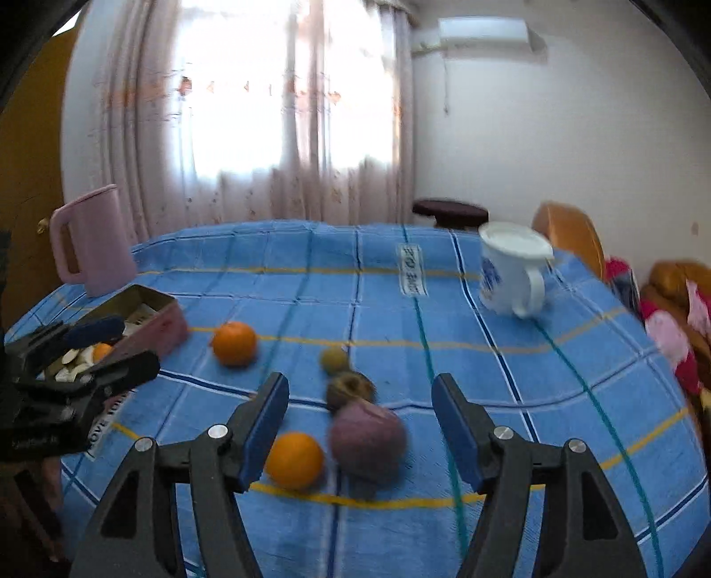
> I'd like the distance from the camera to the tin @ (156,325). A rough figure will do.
~9 in
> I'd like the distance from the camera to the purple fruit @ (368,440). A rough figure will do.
~5 in
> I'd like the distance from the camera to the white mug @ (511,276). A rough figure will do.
~11 in
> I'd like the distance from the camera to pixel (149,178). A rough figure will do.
~31 in
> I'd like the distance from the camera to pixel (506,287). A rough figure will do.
~12 in
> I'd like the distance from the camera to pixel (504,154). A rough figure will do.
~71 in
